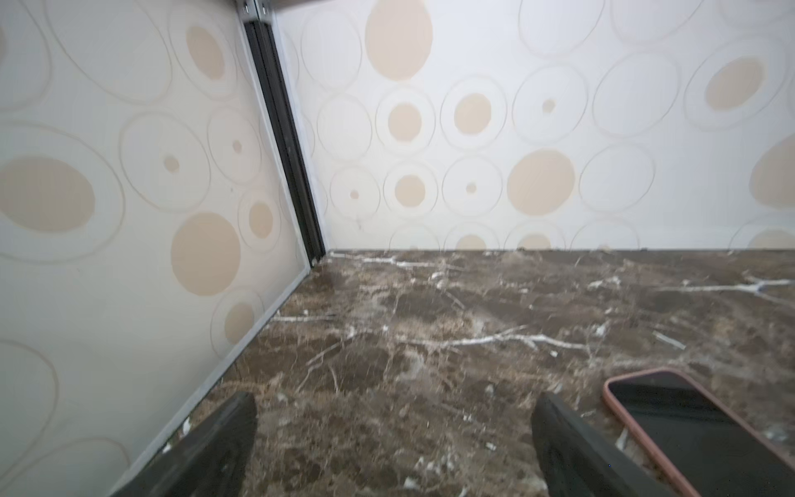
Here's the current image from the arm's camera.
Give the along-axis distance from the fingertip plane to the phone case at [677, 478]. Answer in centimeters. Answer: Roughly 4.1 cm.
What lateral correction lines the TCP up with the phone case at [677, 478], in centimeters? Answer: Right: 19.5 cm.
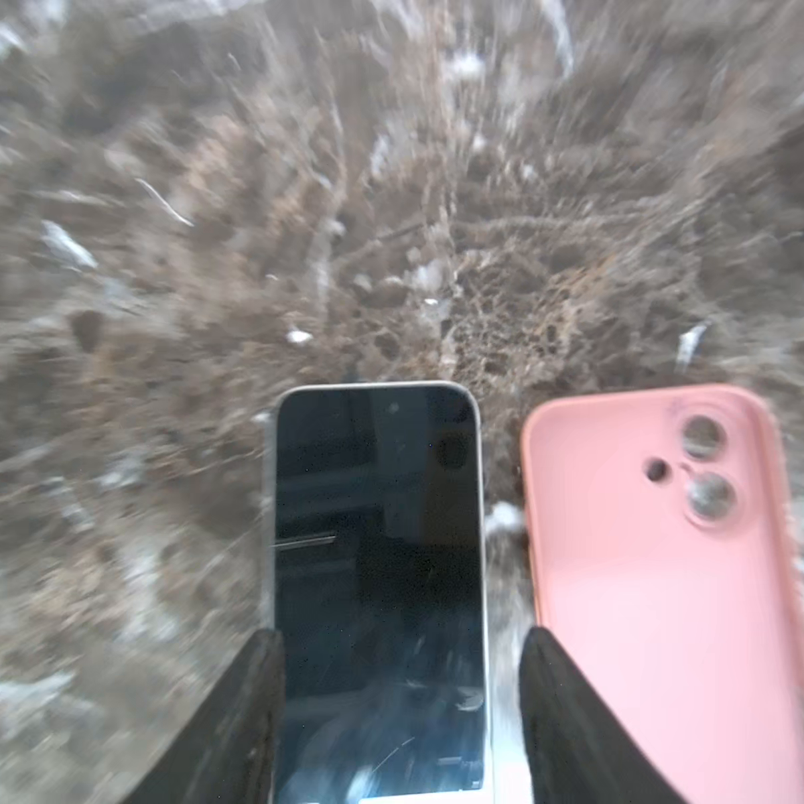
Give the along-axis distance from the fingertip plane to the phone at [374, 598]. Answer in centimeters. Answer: Roughly 4.1 cm.
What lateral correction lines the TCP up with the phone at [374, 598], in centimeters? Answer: Left: 0.8 cm.
